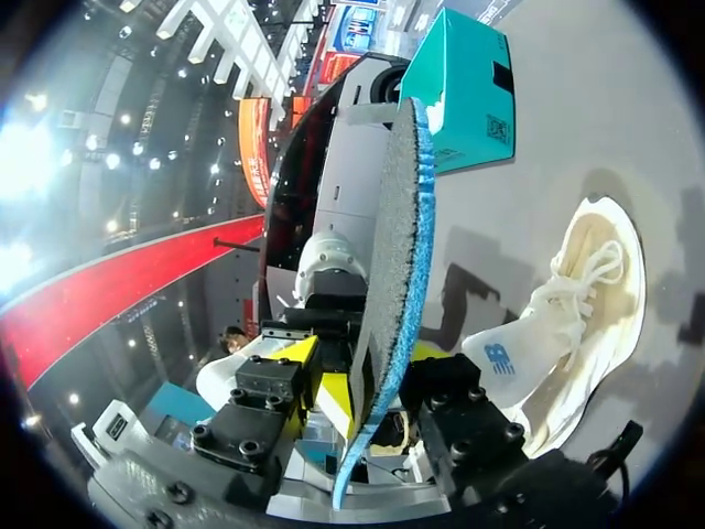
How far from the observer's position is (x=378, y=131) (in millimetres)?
2369

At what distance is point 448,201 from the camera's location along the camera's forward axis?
0.54 m

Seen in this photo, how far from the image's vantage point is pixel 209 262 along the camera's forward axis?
479.3cm

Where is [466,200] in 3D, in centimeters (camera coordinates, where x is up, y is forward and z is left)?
(11.5, 45.6, -23.5)

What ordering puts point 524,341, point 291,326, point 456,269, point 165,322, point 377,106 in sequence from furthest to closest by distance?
point 165,322, point 377,106, point 456,269, point 291,326, point 524,341

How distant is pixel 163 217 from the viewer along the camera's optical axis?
3.64 metres

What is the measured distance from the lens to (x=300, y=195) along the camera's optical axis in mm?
2536

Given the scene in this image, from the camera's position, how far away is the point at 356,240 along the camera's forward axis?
2.61 metres

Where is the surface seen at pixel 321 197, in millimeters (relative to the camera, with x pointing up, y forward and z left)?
(614, 2513, 400)

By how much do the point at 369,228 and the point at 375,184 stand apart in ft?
1.62

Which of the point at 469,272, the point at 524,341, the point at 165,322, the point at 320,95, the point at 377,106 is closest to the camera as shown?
the point at 524,341

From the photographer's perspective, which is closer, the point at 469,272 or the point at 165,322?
the point at 469,272

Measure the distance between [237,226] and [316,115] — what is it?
3.83 metres

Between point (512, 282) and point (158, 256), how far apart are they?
5.53 metres

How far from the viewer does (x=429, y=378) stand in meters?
0.07

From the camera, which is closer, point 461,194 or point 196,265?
point 461,194

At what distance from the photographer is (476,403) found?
2.39 inches

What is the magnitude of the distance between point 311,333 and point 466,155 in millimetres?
399

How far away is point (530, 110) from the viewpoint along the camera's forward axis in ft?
0.78

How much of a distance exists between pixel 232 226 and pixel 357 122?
206.57 inches

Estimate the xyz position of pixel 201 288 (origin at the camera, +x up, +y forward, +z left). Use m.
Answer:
(-0.841, 4.701, 3.778)

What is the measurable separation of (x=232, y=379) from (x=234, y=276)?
5.24 metres

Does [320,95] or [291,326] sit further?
[320,95]
